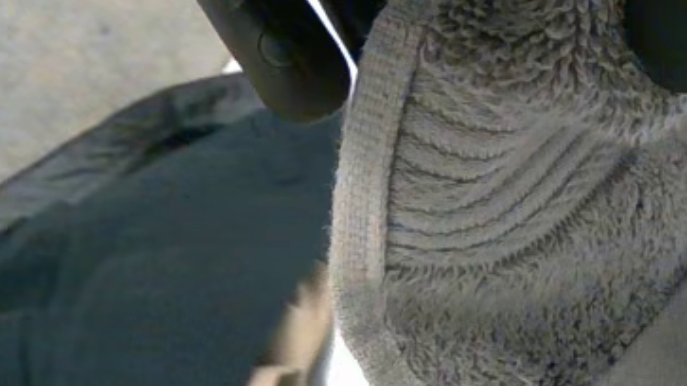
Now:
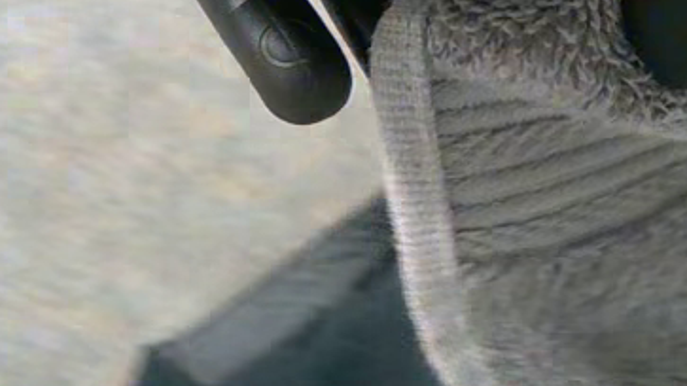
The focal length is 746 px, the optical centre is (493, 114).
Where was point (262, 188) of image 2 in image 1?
[0, 100]
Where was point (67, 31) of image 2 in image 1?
out of view
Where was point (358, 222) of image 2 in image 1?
[95, 137]
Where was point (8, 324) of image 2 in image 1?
out of view
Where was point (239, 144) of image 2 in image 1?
out of view
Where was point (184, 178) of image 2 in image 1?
out of view
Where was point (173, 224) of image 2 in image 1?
out of view
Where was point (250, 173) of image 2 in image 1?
out of view
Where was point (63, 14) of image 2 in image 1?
out of view
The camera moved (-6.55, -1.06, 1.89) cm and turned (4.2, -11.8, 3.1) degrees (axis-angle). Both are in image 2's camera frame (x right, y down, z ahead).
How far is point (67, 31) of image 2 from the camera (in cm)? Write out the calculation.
Same point in image 1: out of view, so can't triangulate
Depth by eye: about 56.3 cm
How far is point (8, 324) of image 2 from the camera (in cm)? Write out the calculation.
Same point in image 1: out of view, so can't triangulate
Depth by eye: about 57.9 cm
